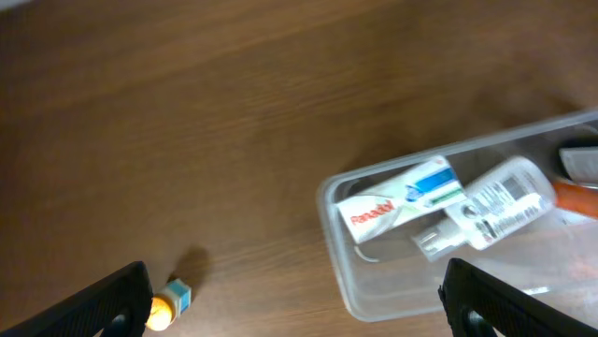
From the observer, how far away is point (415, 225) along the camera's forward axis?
352 mm

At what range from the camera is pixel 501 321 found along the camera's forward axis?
7.0cm

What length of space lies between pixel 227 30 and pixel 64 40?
0.23 metres

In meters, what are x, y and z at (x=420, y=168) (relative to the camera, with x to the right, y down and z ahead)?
(0.123, -0.001, 0.306)

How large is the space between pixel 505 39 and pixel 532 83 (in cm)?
5.6

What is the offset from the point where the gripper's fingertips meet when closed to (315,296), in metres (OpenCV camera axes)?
(0.020, 0.122, 0.278)

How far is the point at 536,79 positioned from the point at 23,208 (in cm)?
67.2

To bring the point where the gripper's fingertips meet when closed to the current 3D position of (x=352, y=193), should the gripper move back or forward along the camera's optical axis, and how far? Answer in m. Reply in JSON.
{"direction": "forward", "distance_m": 0.265}

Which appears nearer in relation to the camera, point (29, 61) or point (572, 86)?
point (572, 86)

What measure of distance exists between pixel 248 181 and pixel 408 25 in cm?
26.3

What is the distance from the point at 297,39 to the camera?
36.4cm

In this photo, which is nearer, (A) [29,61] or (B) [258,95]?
(B) [258,95]

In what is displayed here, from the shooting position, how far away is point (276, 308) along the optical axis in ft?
1.25

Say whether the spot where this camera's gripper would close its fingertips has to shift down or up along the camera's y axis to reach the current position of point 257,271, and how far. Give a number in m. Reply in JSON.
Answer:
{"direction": "down", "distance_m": 0.095}

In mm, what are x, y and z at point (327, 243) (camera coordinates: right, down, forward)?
(34, 90, 368)

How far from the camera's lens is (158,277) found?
399 millimetres

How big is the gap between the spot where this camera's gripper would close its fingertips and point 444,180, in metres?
0.25

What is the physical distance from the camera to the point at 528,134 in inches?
13.11

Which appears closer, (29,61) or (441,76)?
(441,76)

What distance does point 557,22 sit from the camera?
12.75 inches

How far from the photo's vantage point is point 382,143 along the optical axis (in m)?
0.35

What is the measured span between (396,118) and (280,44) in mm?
164

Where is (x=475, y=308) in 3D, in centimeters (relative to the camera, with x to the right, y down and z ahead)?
(4.6, 3.7, 7.9)

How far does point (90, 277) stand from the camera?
41.2cm

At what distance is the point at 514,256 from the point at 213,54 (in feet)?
1.40
